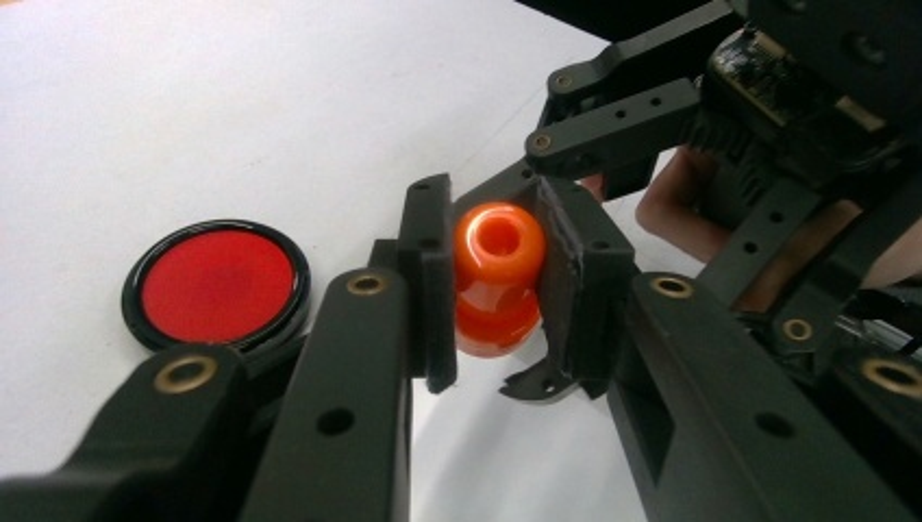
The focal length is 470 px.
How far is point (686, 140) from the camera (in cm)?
14.2
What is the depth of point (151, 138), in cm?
24.6
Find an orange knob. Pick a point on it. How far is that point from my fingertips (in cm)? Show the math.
Where the fingertips would meet: pixel (482, 240), depth: about 10.8 cm
Orange knob: pixel (496, 233), depth: about 10.6 cm
Forward = object depth - fingertip depth = 10.6 - 10.8 = -0.2 cm
Right of the fingertips: about 0.3 cm
Down from the fingertips: about -0.2 cm
Total distance = sqrt(forward^2 + right^2 + down^2) = sqrt((-0.2)^2 + 0.3^2 + (-0.2)^2) = 0.4 cm
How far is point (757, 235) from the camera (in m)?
0.116
